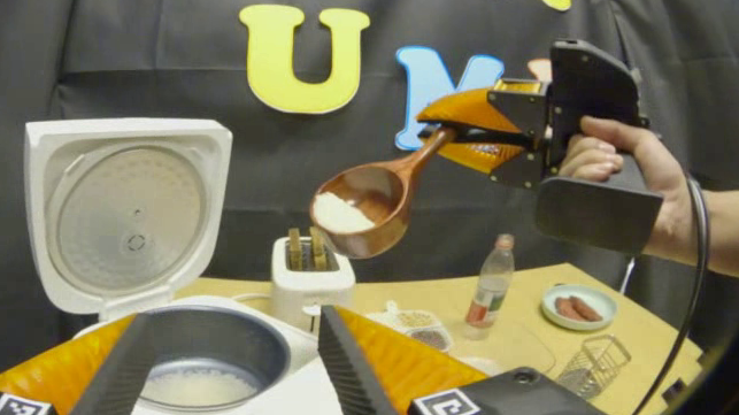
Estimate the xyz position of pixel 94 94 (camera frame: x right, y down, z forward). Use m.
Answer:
(-0.736, -0.347, 0.749)

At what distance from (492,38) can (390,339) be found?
119.9 cm

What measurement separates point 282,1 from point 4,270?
1139 mm

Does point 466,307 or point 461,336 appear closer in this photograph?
point 461,336

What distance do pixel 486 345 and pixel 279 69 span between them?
91.0 centimetres

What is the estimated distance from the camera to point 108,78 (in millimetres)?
751

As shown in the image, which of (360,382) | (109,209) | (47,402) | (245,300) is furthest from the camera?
(245,300)

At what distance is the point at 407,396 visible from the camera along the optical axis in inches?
3.64

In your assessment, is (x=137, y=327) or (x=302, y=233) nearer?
(x=137, y=327)

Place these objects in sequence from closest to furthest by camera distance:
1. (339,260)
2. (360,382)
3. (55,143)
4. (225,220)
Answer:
1. (360,382)
2. (55,143)
3. (339,260)
4. (225,220)

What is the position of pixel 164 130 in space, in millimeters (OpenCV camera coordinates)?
(-209, -90, 327)

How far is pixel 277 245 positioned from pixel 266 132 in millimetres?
378

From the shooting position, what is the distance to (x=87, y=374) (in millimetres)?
79

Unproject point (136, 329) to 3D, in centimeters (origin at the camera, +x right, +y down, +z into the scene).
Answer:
(-8.3, 5.7, 11.3)

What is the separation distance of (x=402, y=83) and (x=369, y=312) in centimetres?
68.7

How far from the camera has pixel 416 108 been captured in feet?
3.36

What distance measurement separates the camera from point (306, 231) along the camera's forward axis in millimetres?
1031

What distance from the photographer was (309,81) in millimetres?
935

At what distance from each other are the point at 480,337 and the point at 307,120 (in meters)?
0.75

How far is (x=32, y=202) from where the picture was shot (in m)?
0.23

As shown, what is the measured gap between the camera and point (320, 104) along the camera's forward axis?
0.95 meters

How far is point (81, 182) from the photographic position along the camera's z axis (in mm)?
276

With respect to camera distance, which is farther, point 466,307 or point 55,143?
point 466,307
